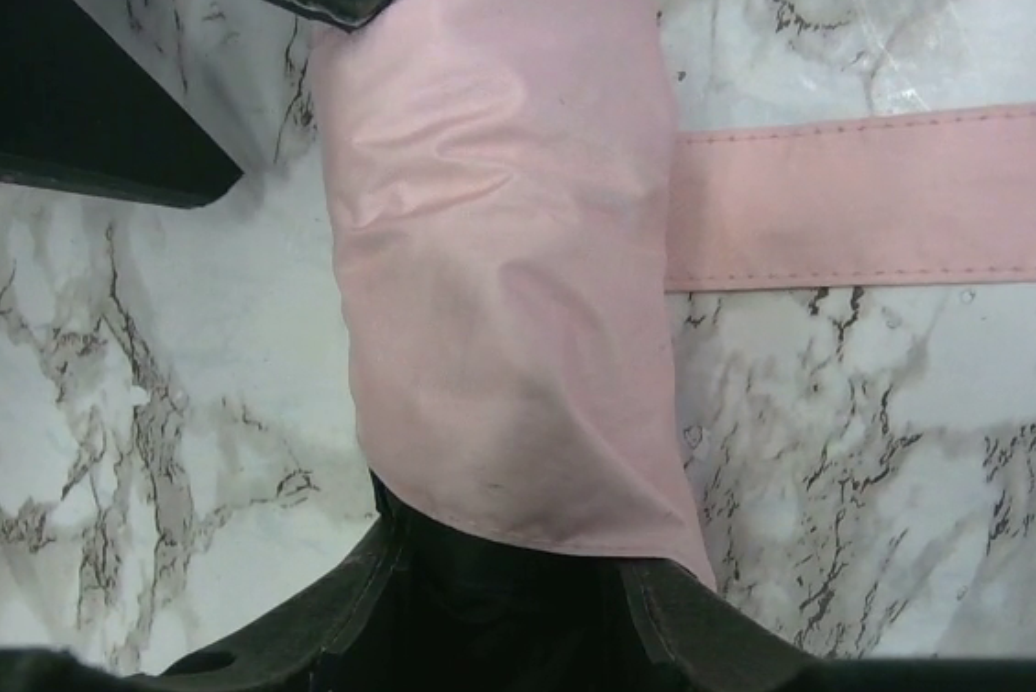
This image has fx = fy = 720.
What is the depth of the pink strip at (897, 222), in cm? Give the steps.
Physical size: about 2.9 cm
Edge pixels: (895, 118), (899, 284)
Apparent size = sqrt((899 - 895)^2 + (284 - 118)^2) = 166 px
Distance = focal length * physical size / apparent size = 720 * 2.9 / 166 = 12.6 cm
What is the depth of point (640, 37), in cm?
11.4
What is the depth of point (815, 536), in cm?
15.0
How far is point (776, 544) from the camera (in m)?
0.153
